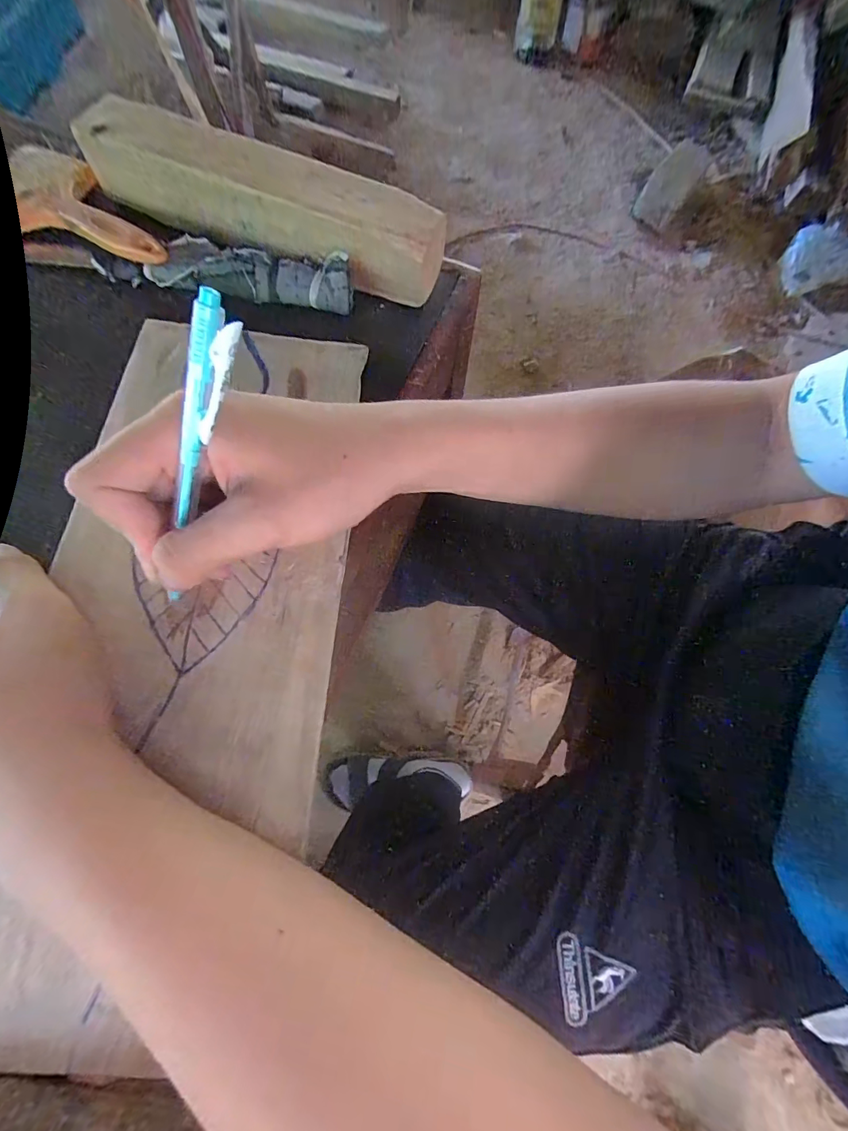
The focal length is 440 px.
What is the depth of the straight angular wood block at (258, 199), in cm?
29.3
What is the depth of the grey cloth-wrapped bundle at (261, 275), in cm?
28.8
